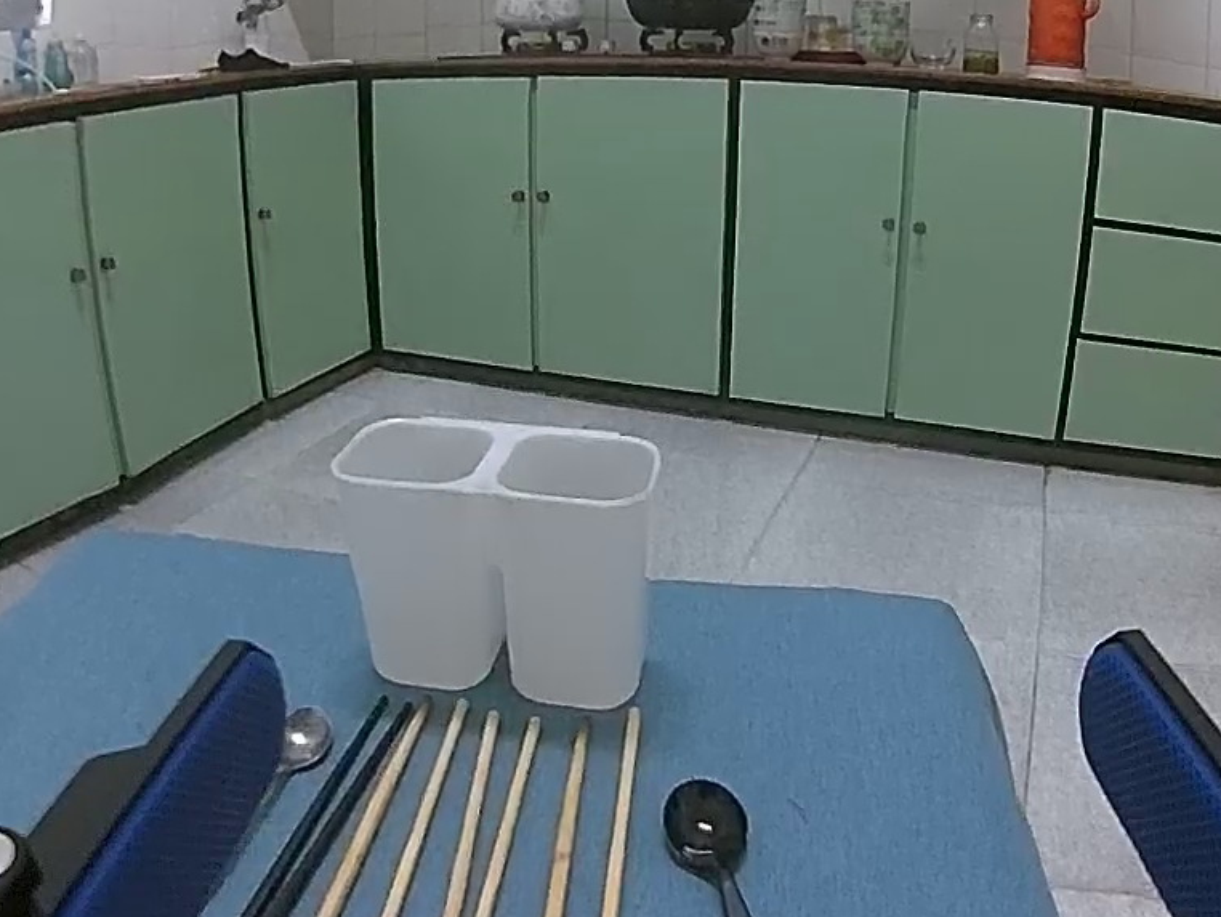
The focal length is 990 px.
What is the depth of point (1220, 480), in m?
1.868
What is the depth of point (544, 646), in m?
0.462
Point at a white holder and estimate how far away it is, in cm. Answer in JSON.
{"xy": [499, 549], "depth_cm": 44.7}
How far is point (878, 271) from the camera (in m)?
2.002
